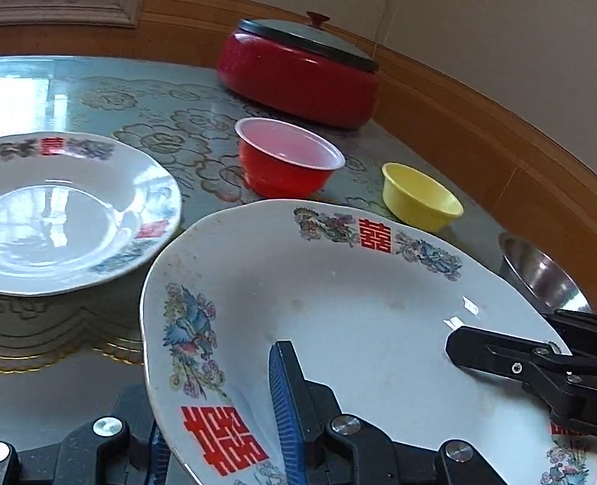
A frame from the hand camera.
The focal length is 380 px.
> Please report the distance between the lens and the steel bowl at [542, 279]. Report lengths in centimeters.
41.6 cm
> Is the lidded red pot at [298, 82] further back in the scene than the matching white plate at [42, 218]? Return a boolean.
true
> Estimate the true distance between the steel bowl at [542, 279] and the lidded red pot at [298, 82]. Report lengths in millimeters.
489 mm
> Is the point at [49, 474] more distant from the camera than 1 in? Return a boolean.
true
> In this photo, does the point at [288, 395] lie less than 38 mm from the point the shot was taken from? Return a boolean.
false
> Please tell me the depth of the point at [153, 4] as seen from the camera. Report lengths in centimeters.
111.6 cm
